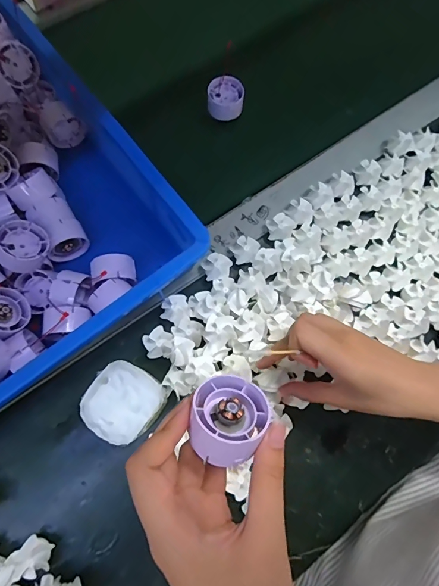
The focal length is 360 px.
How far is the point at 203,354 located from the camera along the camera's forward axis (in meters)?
0.368

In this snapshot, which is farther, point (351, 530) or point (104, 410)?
point (351, 530)

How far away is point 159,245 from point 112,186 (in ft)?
0.338

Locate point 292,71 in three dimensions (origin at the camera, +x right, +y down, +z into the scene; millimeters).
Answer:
(231, -701, 1137)

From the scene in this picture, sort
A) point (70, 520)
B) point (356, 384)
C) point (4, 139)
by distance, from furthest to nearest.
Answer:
point (4, 139)
point (70, 520)
point (356, 384)

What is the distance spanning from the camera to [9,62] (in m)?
0.427

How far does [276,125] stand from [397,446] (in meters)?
1.250

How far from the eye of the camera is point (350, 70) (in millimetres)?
1043

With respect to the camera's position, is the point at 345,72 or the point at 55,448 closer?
the point at 55,448

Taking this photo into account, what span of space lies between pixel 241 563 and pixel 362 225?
0.366m

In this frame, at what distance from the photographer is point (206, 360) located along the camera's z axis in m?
0.359

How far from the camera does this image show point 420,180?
0.440 meters

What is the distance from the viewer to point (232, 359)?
369 mm

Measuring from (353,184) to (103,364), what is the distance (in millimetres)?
359

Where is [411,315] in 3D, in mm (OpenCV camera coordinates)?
(215, 25, 400)

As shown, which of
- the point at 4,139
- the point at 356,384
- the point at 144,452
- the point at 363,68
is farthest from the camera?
the point at 363,68

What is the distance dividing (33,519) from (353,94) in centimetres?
127.1

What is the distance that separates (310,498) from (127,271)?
301 mm

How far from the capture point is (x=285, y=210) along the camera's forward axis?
439 millimetres

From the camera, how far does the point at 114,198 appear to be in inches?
18.06

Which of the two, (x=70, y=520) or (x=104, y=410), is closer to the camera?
(x=104, y=410)

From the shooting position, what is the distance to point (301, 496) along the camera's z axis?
1.204 feet

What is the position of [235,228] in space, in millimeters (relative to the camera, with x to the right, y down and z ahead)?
(20, -78, 439)
